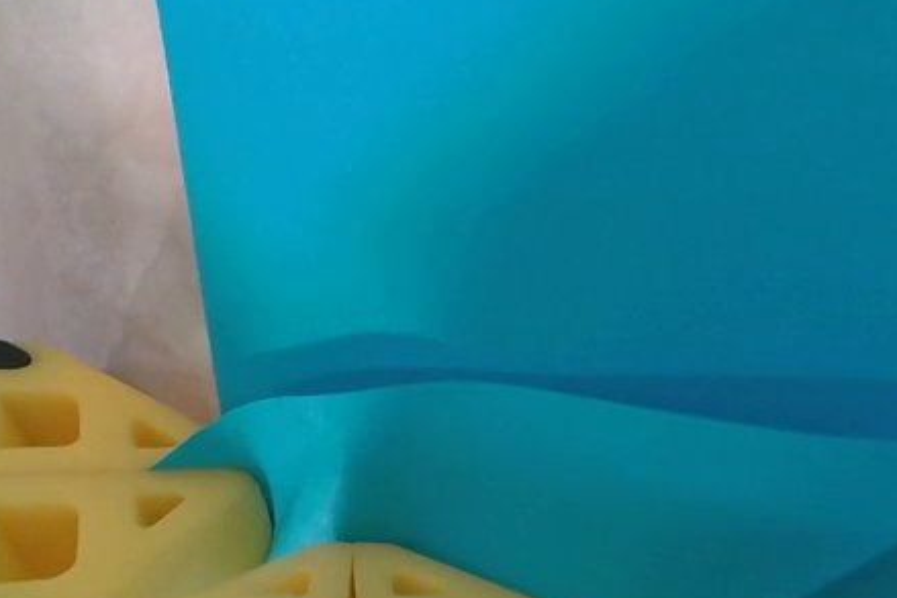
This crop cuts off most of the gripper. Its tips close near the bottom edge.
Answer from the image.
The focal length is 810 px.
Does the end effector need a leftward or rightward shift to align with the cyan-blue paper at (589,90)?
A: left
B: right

B: right

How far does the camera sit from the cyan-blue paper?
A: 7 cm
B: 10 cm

A: 7 cm

